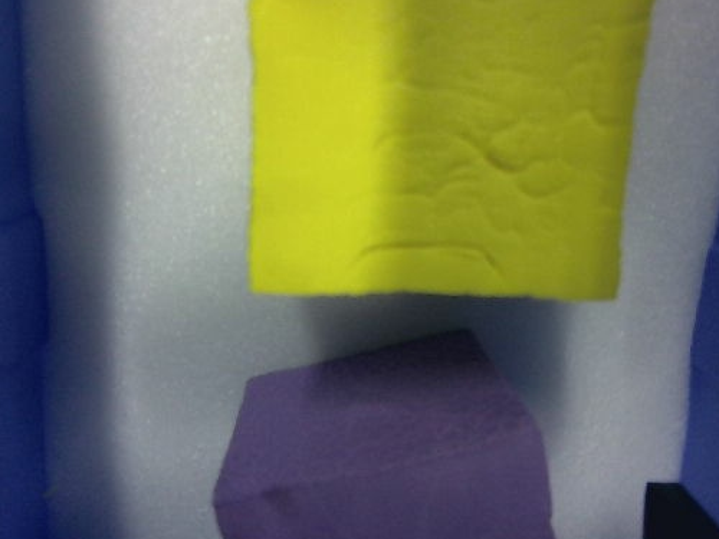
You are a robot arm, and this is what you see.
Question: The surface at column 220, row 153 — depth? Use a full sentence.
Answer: The camera is separated from the surface at column 220, row 153 by 159 millimetres.

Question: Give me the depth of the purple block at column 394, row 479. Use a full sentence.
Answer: The purple block at column 394, row 479 is at a depth of 119 millimetres.

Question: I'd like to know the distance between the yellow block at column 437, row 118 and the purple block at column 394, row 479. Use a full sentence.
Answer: Going straight from the yellow block at column 437, row 118 to the purple block at column 394, row 479 covers 64 millimetres.

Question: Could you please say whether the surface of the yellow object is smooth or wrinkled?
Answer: Partly wrinkled and creased

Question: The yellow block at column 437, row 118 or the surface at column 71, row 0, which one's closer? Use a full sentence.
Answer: In the depth comparison of the surface at column 71, row 0 and the yellow block at column 437, row 118, the closer one is the yellow block at column 437, row 118.

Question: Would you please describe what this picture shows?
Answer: A close-up view shows a yellow block-like object with a creased surface and a purple block-like object against a pale, whitish surface with blue along both sides.

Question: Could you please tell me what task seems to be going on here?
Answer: Possibly handling or stacking coloured blocks

